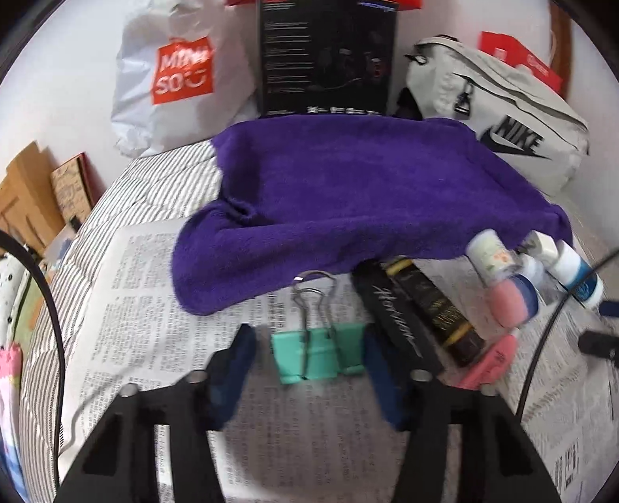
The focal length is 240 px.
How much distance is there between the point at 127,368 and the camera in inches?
3.86

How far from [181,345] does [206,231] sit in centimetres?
6.5

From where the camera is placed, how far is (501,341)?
101 mm

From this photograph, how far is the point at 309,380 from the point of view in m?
0.10

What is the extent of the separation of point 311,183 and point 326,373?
161 mm

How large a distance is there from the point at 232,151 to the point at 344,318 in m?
0.17

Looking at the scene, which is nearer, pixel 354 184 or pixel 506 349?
pixel 506 349

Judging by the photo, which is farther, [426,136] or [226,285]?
[426,136]

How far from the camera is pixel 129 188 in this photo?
239mm

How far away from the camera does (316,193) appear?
0.660 feet

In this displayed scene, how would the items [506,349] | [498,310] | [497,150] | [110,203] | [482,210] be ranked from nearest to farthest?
[506,349], [498,310], [482,210], [110,203], [497,150]

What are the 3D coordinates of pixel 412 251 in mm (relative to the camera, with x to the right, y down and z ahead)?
(66, 0, 146)

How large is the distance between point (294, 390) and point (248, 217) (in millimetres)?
102

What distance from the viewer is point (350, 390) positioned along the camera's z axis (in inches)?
3.97

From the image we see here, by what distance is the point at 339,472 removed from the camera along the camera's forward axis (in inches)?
2.81

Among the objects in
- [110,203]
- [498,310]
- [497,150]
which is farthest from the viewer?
[497,150]

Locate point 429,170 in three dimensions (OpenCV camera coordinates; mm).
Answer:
(137, -95, 243)

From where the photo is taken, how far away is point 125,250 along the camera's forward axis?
0.16 meters

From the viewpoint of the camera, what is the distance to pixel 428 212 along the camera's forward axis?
0.19m

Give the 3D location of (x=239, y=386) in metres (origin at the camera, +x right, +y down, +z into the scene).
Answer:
(-0.028, 0.053, 0.082)

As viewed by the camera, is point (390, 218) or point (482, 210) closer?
point (390, 218)

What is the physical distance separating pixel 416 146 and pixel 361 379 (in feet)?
0.97

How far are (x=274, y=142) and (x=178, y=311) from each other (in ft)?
0.68
